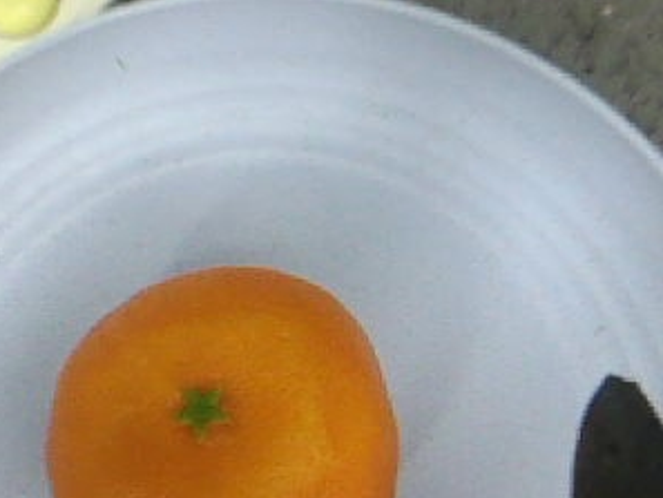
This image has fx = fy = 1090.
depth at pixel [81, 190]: 27.2 cm.
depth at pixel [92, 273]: 27.1 cm.
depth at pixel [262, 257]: 27.5 cm.
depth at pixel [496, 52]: 26.1 cm.
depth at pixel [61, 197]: 27.1 cm.
